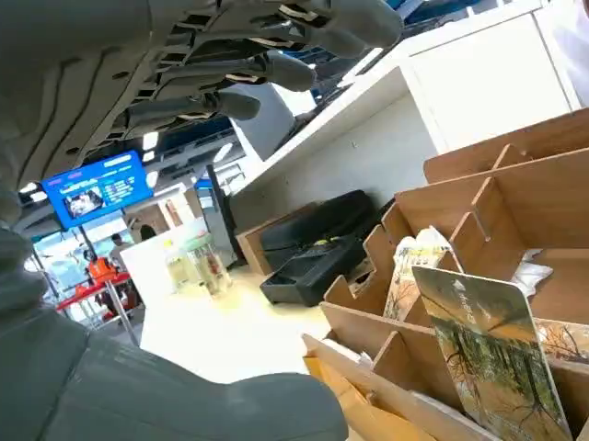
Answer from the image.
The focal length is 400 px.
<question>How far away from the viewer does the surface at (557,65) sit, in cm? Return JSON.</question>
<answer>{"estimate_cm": 41.8}</answer>
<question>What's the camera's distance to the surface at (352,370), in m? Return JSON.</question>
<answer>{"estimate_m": 0.213}</answer>
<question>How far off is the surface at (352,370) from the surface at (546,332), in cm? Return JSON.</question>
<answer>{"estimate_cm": 9.7}</answer>
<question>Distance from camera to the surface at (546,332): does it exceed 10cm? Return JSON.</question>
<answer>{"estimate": true}</answer>
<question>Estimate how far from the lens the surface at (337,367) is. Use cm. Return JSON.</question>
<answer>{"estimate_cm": 23.5}</answer>
